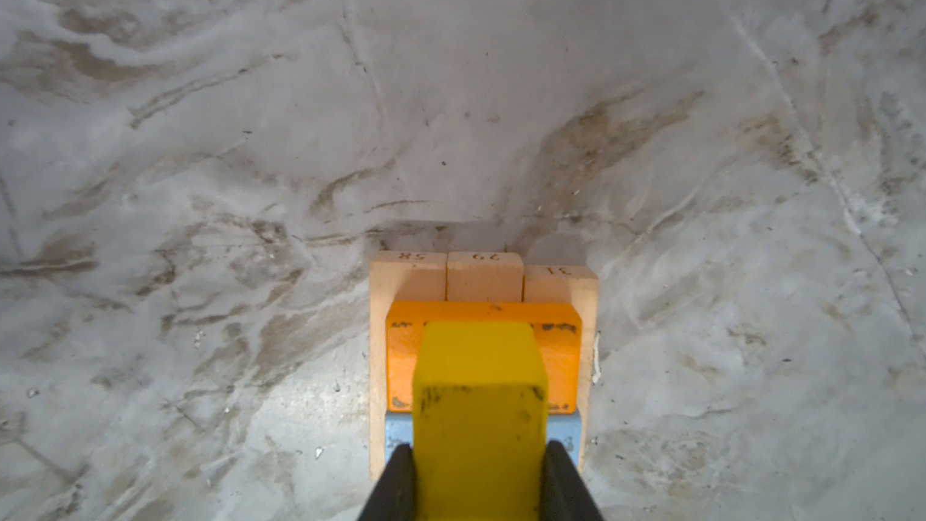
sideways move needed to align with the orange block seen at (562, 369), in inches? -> Seen from the wrist camera, the orange block seen at (562, 369) is offset from the fingertips by 1.0 in right.
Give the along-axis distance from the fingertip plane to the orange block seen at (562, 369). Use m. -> The forward distance from the fingertips along the gripper's pointing direction to the orange block seen at (562, 369) is 0.030 m.
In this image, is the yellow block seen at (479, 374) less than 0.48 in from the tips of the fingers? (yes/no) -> No
